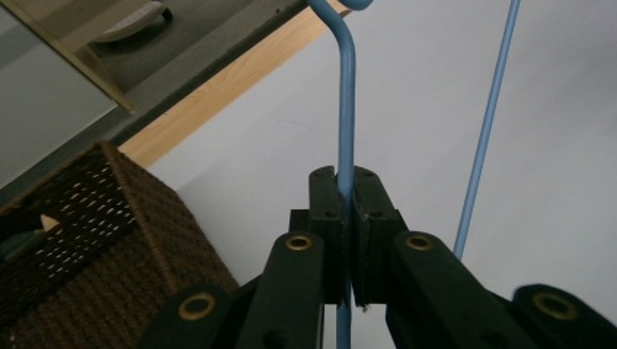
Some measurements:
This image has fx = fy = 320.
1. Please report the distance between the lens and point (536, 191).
29.4 cm
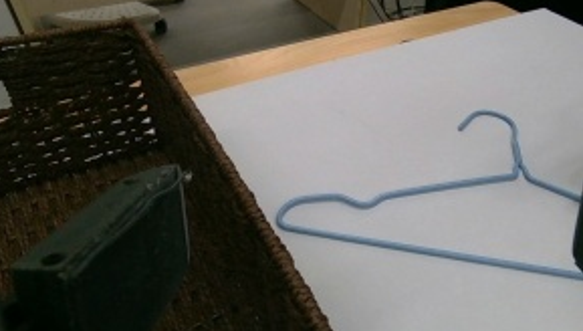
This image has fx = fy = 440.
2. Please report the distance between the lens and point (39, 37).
30.7 cm
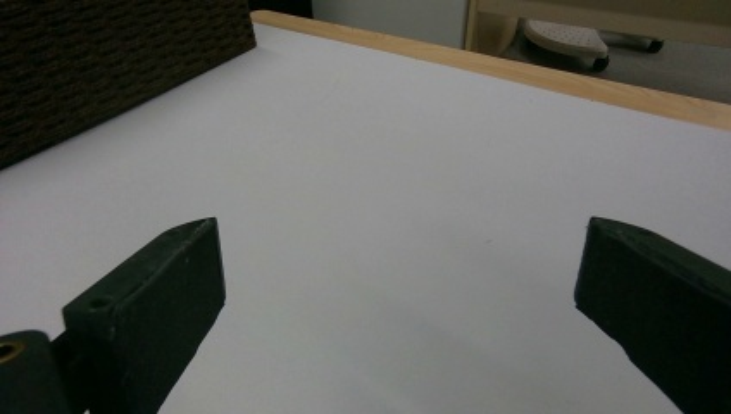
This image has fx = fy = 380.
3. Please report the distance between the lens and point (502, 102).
36.8 cm
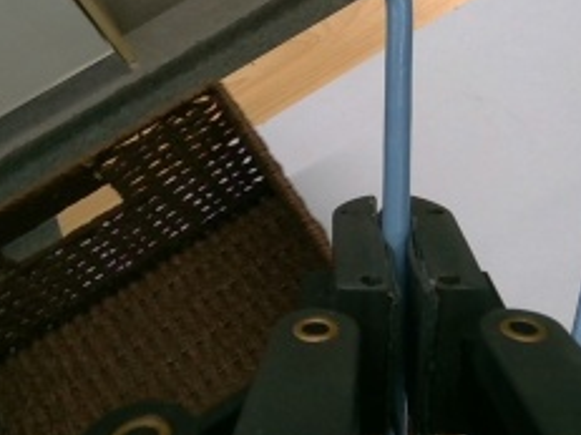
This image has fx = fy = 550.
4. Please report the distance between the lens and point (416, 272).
8.4 cm
